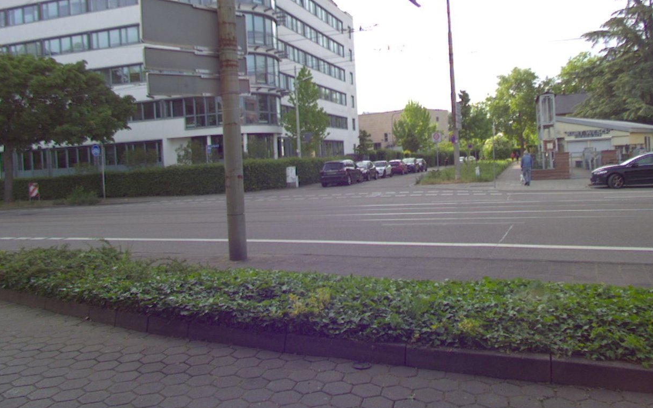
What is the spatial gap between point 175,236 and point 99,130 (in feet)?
61.8

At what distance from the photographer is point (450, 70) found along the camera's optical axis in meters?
29.9

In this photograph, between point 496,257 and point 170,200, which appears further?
point 170,200

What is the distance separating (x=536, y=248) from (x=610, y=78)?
241 feet

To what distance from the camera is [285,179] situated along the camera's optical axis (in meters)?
34.4

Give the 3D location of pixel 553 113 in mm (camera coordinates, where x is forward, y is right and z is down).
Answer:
(28125, 12276, -4773)

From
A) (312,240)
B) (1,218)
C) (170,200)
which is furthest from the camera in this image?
(170,200)

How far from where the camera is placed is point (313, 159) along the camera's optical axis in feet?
149

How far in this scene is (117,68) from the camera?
144ft

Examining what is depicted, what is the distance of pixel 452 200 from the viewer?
20.8 meters

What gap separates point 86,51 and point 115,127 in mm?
17873

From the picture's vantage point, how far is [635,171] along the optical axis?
22.4 meters

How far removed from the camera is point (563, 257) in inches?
348

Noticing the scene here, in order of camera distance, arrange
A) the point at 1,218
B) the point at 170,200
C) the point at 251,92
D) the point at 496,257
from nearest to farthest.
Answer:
1. the point at 496,257
2. the point at 251,92
3. the point at 1,218
4. the point at 170,200

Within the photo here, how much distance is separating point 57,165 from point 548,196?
4177 centimetres

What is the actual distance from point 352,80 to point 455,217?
6041cm

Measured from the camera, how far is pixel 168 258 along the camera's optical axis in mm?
10685

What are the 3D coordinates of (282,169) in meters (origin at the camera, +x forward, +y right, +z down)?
(33.88, -2.78, -2.15)

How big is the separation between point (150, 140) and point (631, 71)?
61.5 meters

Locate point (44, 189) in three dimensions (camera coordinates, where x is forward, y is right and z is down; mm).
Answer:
(36892, -19164, -1005)

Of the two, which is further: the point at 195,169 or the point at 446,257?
the point at 195,169

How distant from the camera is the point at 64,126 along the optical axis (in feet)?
104

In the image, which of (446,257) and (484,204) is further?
(484,204)
